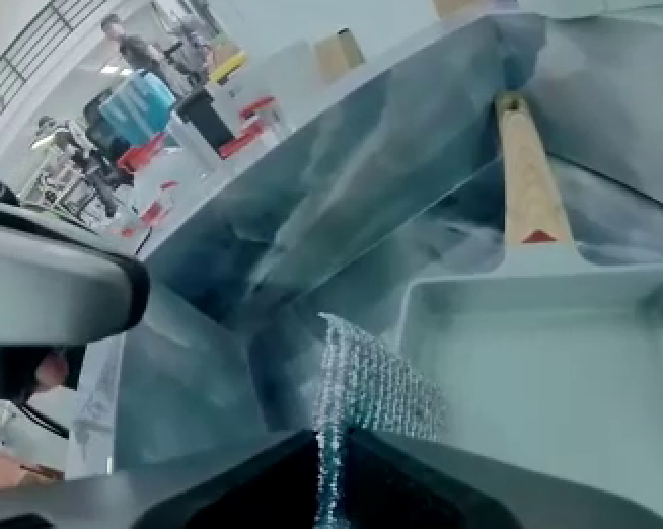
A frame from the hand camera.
Not the pixel distance, the real one: how far is the scrubber at pixel (351,416) from the pan at pixel (578,382)?
Around 0.130 m, point to point.
Quick one: depth of the scrubber at pixel (351,416)?
It's 0.106 m away.
If you stretched a string from pixel (280,86) straight to pixel (288,159), how long would it be?
That's roughly 0.853 m.
What is the depth value of the pan at pixel (578,382)?
Its depth is about 0.132 m.
